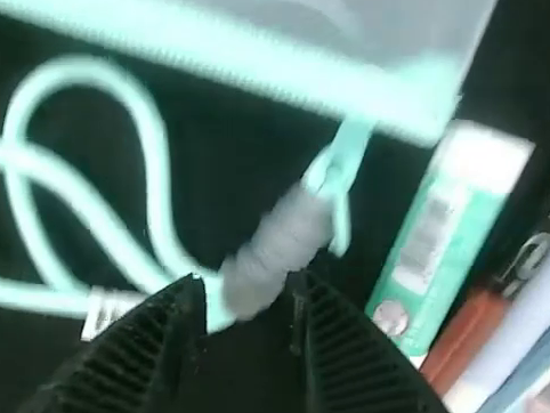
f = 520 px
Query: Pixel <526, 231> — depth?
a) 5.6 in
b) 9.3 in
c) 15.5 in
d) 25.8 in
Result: a
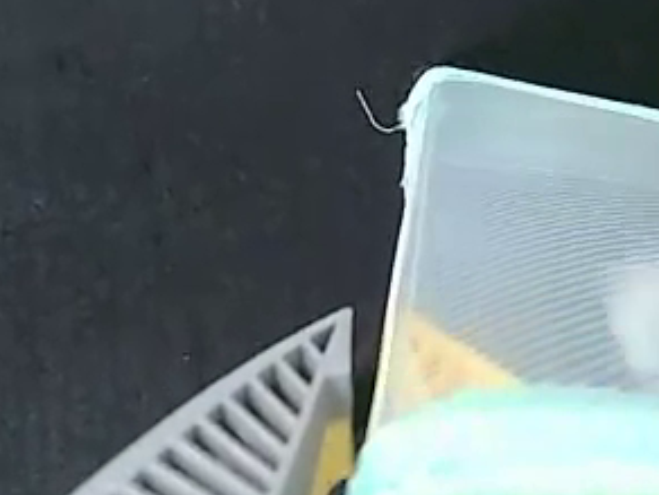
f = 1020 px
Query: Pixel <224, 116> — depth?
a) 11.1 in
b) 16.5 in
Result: a
